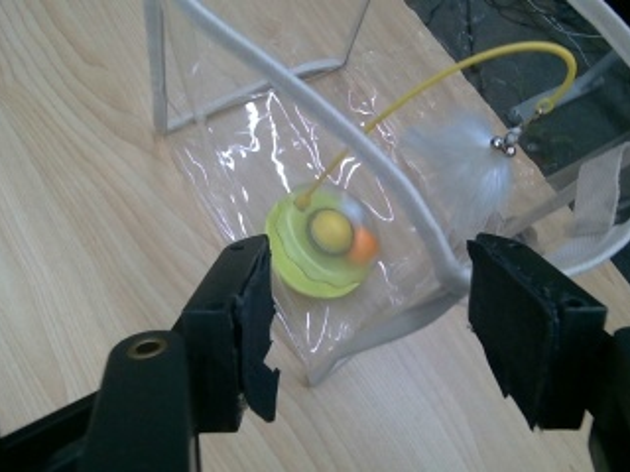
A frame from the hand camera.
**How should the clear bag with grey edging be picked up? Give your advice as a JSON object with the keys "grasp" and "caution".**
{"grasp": "pinch the grey edging", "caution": "close gently, as the clear plastic is thin and flexible"}

**Is the distance from the camera to the surface at (418, 65) smaller than the distance from the camera to the yellow-green toy at (319, 244)? Format: JSON**
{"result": false}

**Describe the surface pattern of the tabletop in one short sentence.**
It has a light wood-grain pattern.

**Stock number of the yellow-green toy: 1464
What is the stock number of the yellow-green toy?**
It is 1464.

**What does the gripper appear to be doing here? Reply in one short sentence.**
It seems to be reaching for a clear bag with a toy in it.

